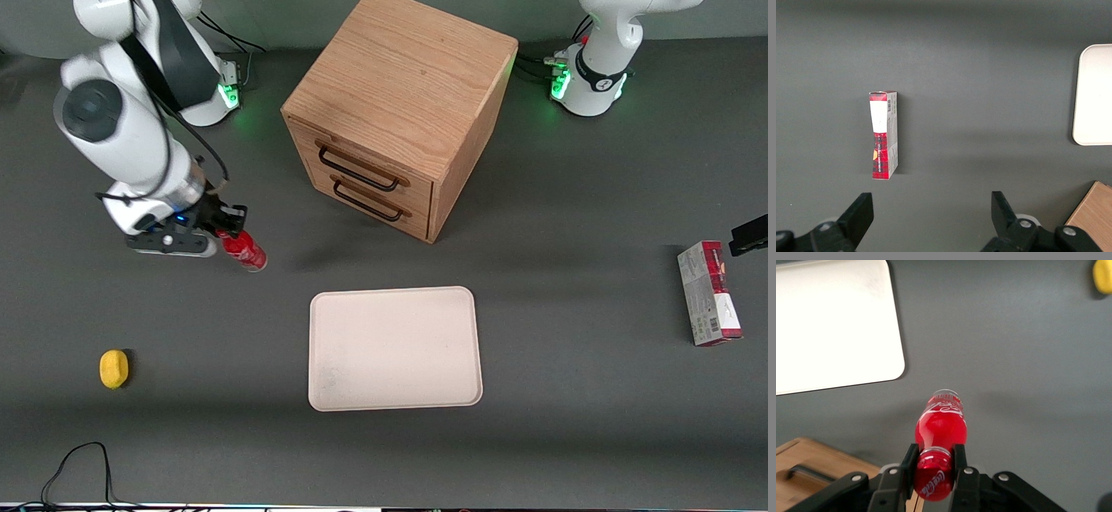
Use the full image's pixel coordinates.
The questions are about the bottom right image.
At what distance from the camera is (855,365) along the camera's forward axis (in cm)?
46.7

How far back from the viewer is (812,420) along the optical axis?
0.490 metres

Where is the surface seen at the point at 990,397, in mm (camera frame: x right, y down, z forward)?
(103, 27, 479)

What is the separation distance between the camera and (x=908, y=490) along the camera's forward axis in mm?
119

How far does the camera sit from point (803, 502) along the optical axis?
86 millimetres

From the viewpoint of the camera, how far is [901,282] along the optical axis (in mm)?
435

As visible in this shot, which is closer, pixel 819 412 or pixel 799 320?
pixel 799 320

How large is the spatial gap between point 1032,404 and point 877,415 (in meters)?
0.372

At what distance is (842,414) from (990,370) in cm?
37.0

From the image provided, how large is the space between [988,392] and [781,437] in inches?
20.43

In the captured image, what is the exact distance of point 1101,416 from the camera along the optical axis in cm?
48.6

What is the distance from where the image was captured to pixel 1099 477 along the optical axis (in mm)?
513

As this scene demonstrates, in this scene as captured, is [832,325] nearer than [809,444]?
Yes

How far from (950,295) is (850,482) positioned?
1.393 feet

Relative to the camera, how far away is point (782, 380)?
47.3 centimetres

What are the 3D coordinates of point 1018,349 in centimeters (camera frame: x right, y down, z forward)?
(16.5, -8.4, 46.0)

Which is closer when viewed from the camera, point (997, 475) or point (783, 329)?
point (997, 475)

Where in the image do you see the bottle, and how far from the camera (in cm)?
(941,425), 16.8 cm
